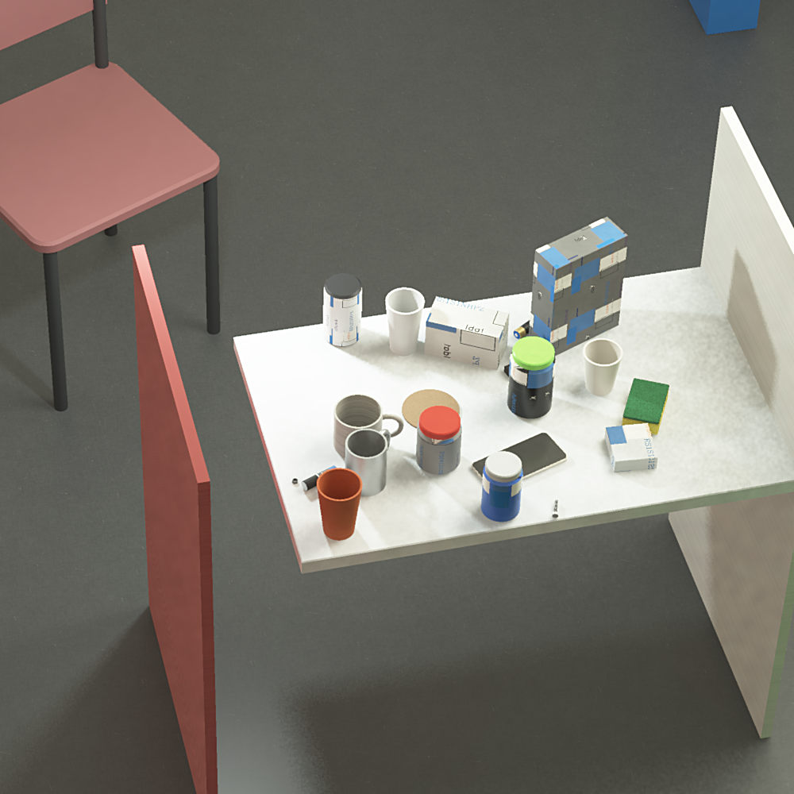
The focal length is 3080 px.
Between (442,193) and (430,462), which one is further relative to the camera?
(442,193)

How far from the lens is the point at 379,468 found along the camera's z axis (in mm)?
5131

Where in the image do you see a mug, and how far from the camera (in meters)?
[368, 458], 5.104 meters

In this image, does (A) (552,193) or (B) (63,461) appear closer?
(B) (63,461)

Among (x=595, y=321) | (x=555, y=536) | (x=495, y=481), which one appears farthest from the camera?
(x=555, y=536)

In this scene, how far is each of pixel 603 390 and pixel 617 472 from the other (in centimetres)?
18.3

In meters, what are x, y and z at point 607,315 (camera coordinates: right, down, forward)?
(0.372, -0.144, 5.441)

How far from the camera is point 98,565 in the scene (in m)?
5.96

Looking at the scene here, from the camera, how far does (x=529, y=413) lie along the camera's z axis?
529.1 centimetres

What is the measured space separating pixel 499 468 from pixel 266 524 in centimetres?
107.7

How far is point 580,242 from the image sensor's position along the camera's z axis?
17.428 ft

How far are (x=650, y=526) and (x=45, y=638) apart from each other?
1.21 meters

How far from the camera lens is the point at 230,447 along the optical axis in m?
6.20

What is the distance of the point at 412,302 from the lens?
17.669ft

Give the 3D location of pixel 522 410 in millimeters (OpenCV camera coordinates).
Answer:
(216, 22, 5289)

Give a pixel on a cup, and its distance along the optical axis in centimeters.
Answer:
(339, 502), 501.6 centimeters

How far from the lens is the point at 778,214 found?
5156 mm

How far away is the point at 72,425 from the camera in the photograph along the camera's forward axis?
6.23 m

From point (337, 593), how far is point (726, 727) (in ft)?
2.59
